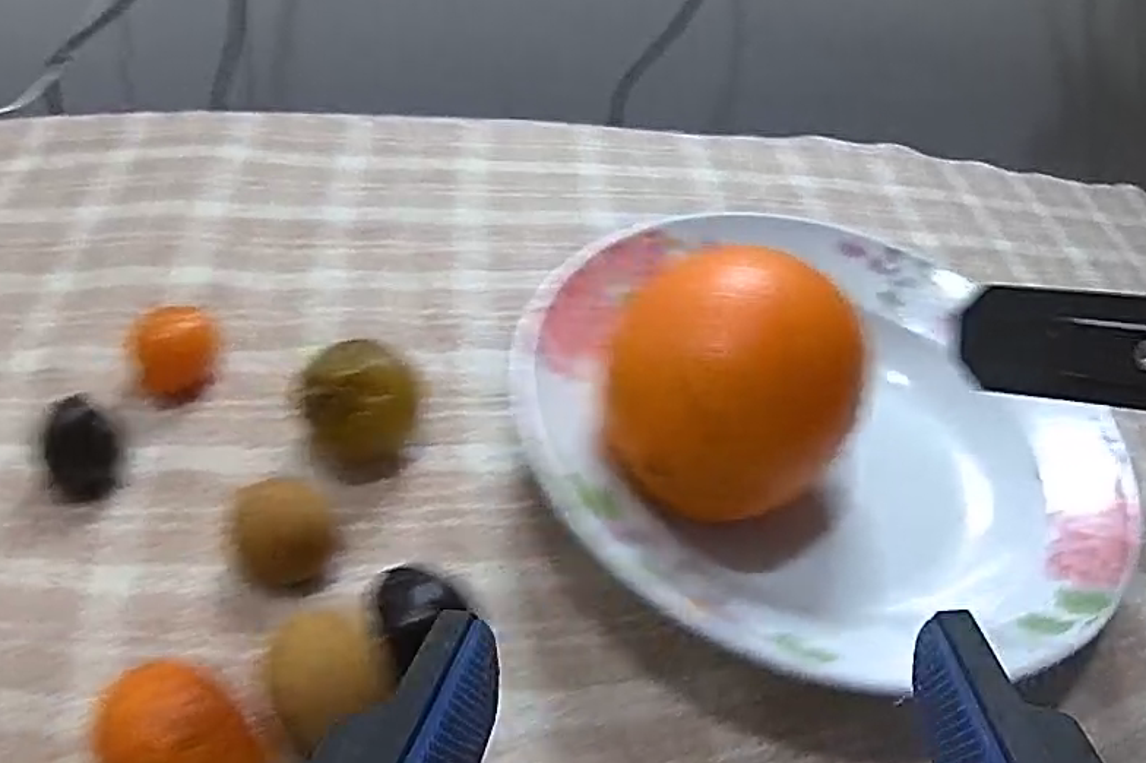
Prompt: Before I do anything, I need to know how wide the large orange at column 735, row 360 is. [cm] Digits only.
Response: 6.2

Prompt: Work out how far the flowered plate is from the camera's viewpoint. [cm] Digits only.
Response: 26.1

Prompt: Measure the straight-line distance from the flowered plate at column 955, row 499 to the large orange at column 735, row 360. [cm] Digits only.
Response: 9.9

Prompt: Camera-to-large orange at column 735, row 360 range, in cm? Digits only.
Response: 20.0

